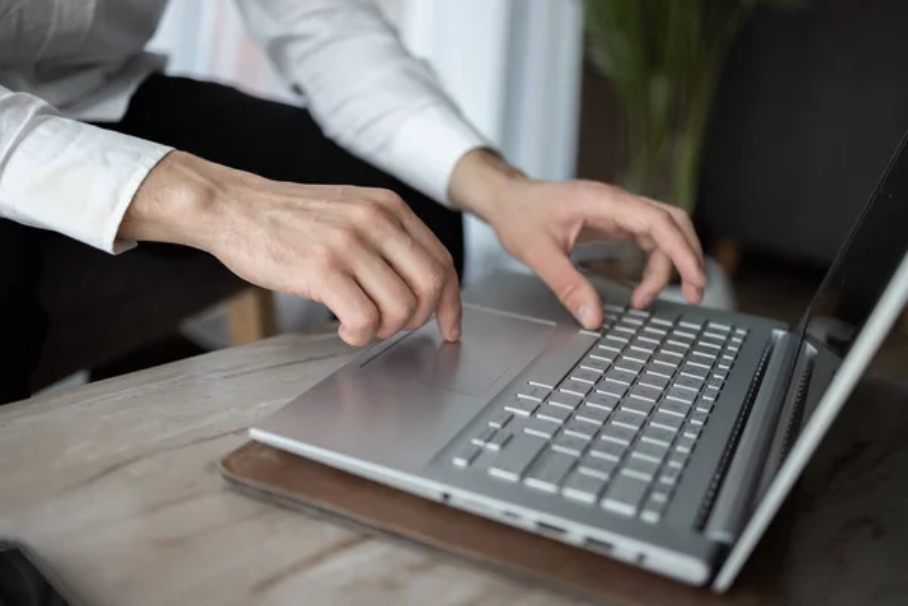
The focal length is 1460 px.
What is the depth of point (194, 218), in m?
1.01
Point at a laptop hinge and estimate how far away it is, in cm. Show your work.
Location: (749, 447)
Edge pixels: (718, 541), (786, 334)
Size in pixels = √((786 - 718)² + (541 - 334)²) = 218 px
Actual size ≈ 14.1 cm
Distance = focal length × actual size / size in pixels = 1460 × 14.1 / 218 = 94.4 cm
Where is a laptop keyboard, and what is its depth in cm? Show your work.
Location: (615, 414)
Edge pixels: (500, 481), (745, 335)
Size in pixels = √((745 - 500)² + (481 - 335)²) = 285 px
Actual size ≈ 18.9 cm
Distance = focal length × actual size / size in pixels = 1460 × 18.9 / 285 = 96.8 cm
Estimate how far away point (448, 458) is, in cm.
90.7
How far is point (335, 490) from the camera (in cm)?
90.2
